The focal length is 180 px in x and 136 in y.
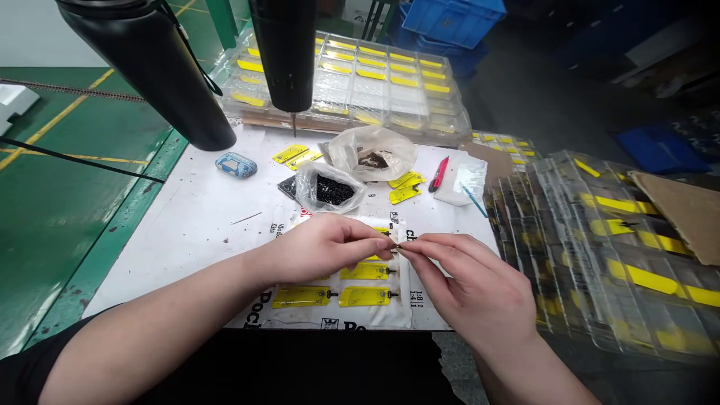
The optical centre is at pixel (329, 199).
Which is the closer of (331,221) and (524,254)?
(331,221)

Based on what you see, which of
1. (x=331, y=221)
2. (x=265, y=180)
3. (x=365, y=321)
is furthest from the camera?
(x=265, y=180)

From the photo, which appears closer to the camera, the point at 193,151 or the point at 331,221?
the point at 331,221

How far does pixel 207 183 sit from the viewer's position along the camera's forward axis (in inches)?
11.92

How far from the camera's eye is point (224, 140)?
327mm

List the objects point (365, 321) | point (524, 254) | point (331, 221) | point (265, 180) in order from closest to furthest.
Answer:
point (331, 221) → point (365, 321) → point (265, 180) → point (524, 254)

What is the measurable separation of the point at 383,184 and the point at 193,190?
0.344 metres

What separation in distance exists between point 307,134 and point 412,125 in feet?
0.764

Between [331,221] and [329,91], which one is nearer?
[331,221]

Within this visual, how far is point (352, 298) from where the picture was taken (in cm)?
25.7

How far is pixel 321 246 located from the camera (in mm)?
163

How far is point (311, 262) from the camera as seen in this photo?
157mm

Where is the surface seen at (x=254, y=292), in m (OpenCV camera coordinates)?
(-0.071, 0.116, 0.166)

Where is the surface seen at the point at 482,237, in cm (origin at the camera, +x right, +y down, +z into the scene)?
(29.0, 9.5, 33.4)

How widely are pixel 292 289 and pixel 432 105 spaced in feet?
2.019

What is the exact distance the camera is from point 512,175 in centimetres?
42.5

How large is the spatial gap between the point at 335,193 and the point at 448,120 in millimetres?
391

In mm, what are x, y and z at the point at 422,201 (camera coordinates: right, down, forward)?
(187, 5, 352)

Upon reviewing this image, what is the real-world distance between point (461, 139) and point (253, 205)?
1.590 feet

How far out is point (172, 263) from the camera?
24.9 cm

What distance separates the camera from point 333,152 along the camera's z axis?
30.7 cm

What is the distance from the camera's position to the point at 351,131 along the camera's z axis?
0.320 m

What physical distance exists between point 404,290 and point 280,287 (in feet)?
0.620
